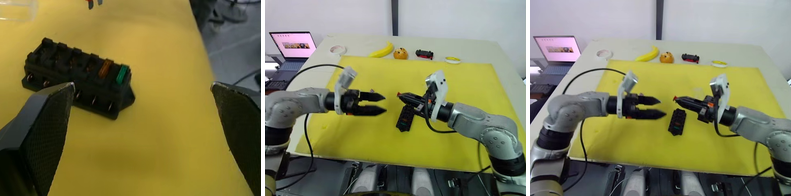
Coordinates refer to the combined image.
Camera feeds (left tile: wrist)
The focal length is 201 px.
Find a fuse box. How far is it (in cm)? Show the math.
Location: (78, 78)
Edge pixels: (26, 58), (135, 98)
Apparent size = sqrt((135 - 26)**2 + (98 - 58)**2) = 116 px
Actual size ~ 10.2 cm
Depth = focal length * actual size / apparent size = 201 * 10.2 / 116 = 17.7 cm
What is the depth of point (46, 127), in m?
0.07
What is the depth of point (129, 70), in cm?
18.0
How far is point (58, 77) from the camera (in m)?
0.17
